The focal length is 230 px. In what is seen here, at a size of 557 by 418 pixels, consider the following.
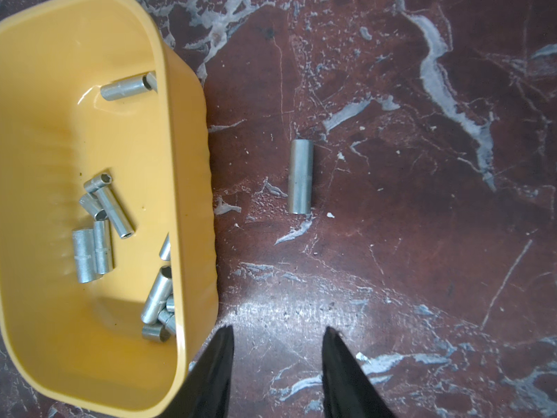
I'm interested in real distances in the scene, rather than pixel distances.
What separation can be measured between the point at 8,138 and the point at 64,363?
170 millimetres

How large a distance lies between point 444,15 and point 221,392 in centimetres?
22.1

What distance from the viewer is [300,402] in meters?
0.193

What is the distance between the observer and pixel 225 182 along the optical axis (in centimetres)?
19.3

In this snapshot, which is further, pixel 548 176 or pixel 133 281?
pixel 133 281

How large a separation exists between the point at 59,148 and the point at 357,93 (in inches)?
10.16

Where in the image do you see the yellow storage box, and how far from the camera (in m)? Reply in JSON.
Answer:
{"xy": [0, 108], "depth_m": 0.172}

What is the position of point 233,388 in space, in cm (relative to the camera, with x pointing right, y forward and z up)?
(-4.0, 20.8, -14.7)

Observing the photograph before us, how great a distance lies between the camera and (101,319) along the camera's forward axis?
225mm

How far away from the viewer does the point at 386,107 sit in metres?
0.159

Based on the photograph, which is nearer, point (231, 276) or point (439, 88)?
point (439, 88)

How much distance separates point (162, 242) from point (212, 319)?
0.258 ft

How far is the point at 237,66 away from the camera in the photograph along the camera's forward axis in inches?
7.15

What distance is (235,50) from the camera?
0.593 feet

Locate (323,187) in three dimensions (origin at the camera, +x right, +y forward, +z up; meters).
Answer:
(0.033, 0.174, 0.015)

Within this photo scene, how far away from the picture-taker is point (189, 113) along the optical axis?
15.3 cm

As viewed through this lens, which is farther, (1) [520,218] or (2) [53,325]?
(2) [53,325]

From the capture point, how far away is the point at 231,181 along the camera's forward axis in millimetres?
191
